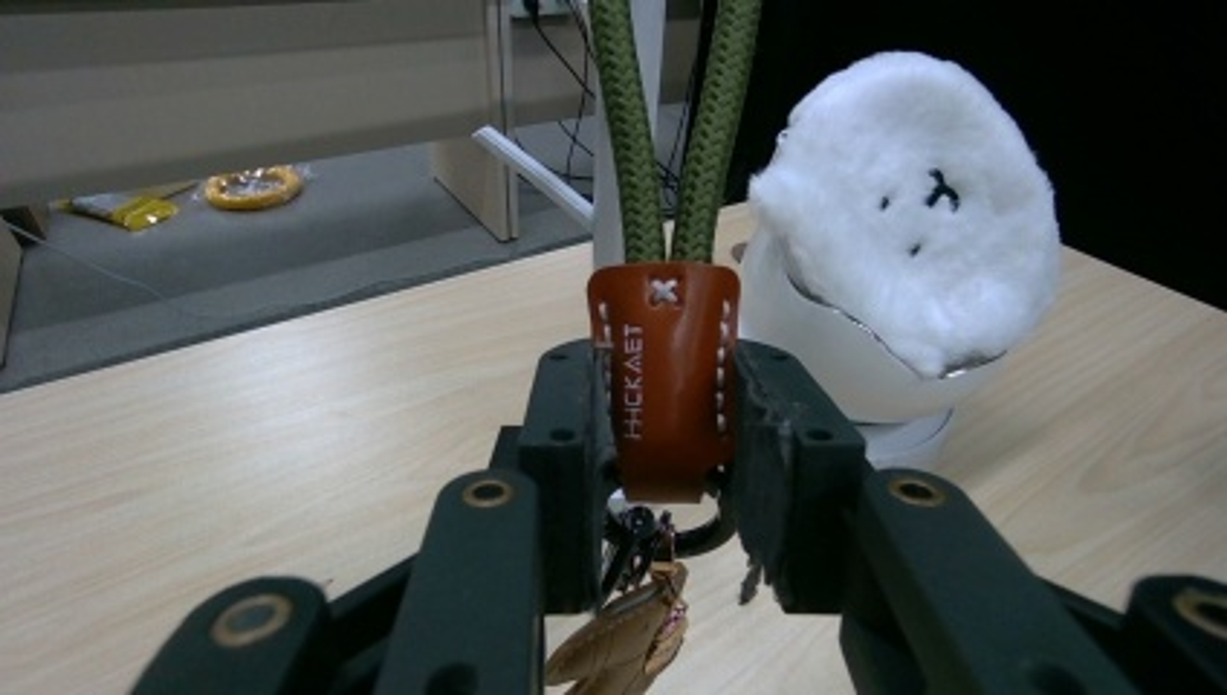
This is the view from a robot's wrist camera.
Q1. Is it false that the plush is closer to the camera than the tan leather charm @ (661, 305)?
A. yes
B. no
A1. A. yes

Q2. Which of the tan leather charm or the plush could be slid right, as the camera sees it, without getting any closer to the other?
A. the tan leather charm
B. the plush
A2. B. the plush

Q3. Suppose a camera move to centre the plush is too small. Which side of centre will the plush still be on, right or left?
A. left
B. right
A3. B. right

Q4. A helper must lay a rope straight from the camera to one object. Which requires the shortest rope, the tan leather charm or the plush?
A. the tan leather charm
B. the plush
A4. A. the tan leather charm

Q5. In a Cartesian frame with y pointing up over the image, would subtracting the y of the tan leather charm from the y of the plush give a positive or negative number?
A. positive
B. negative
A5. A. positive

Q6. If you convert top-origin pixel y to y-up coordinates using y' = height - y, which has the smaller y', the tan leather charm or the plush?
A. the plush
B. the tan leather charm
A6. B. the tan leather charm

